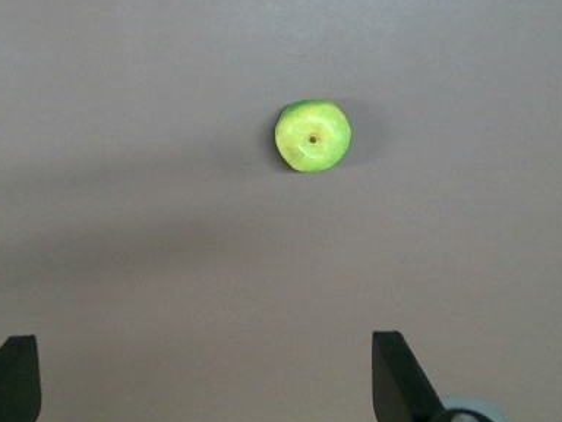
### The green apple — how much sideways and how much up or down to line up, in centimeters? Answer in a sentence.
The lateral and vertical move bringing the gripper in line with the green apple is 8.8 cm right and 2.0 cm up.

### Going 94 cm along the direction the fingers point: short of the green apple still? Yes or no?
No.

